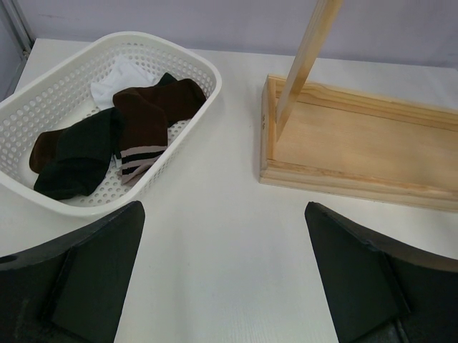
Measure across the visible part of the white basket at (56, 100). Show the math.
Real size ≈ 35.6 cm
Edge pixels: (11, 189), (206, 60)
Apparent size = √((206 - 11)² + (189 - 60)²) = 234 px
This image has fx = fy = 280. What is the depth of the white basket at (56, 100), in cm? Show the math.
Distance = focal length · real size / apparent size = 280 · 35.6 / 234 = 42.6 cm
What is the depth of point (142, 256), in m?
0.39
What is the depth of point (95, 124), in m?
0.41
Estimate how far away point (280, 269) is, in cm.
40.7
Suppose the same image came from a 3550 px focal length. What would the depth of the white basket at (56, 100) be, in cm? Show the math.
Distance = focal length · real size / apparent size = 3550 · 35.6 / 234 = 540.1 cm
